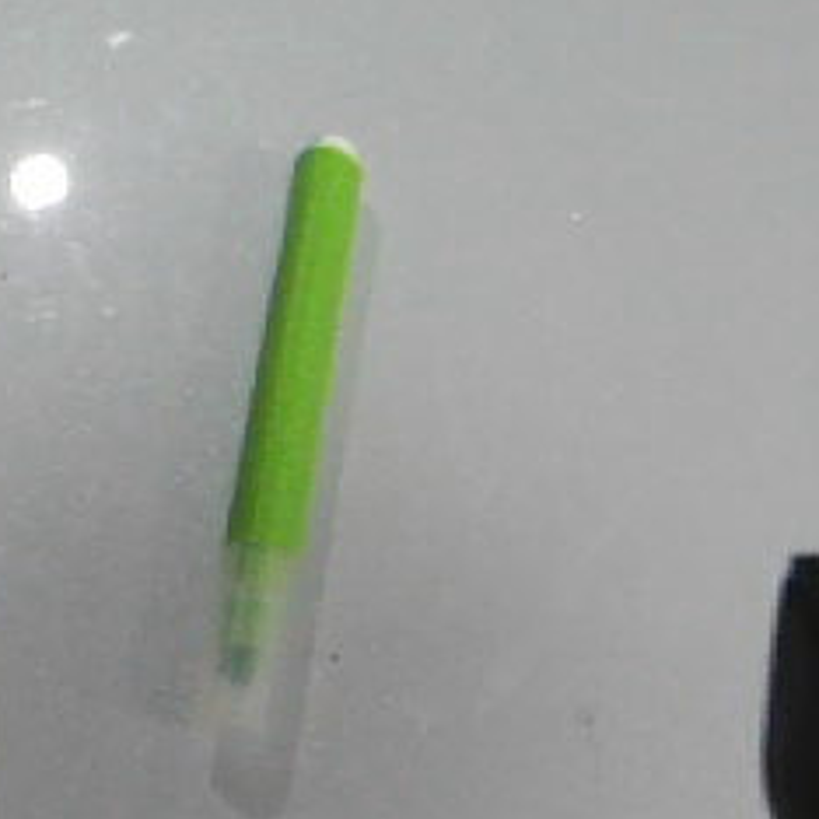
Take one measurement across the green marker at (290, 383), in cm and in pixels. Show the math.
Physical size ≈ 12.0 cm
Edges: (245, 681), (329, 138)
Size in the image = √((329 − 245)² + (681 − 138)²) = 549 px
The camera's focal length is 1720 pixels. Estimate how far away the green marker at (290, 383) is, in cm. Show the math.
Depth = focal length × physical size ÷ size in the image = 1720 × 12.0 ÷ 549 = 37.6 cm
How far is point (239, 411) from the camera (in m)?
0.374
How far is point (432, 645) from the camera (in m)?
0.348
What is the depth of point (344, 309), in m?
0.386
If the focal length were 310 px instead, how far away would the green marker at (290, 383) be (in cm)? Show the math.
Depth = focal length × physical size ÷ size in the image = 310 × 12.0 ÷ 549 = 6.8 cm
